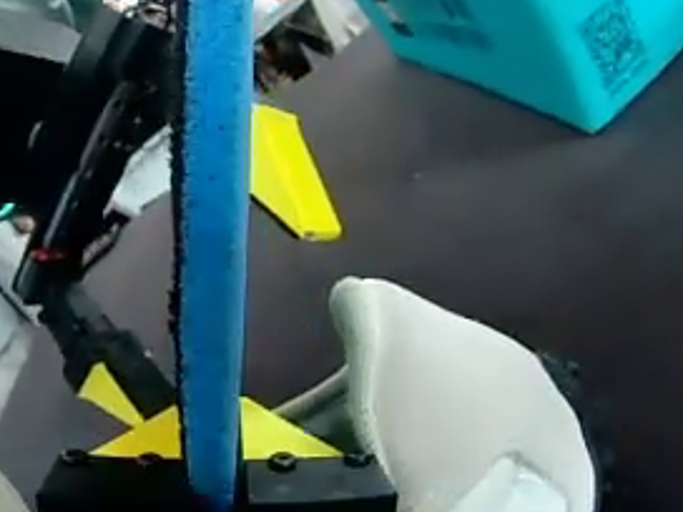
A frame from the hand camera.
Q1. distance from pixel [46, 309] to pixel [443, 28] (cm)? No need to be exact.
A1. Best guess: 33 centimetres.

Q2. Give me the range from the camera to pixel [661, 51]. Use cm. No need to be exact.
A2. Approximately 26 centimetres.

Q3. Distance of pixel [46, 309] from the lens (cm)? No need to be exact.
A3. Somewhere near 19 centimetres.

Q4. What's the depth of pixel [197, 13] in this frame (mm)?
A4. It's about 55 millimetres away.

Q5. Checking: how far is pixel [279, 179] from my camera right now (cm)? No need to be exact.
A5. Depth: 14 centimetres.

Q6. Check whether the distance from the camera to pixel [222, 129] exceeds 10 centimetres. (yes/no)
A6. no

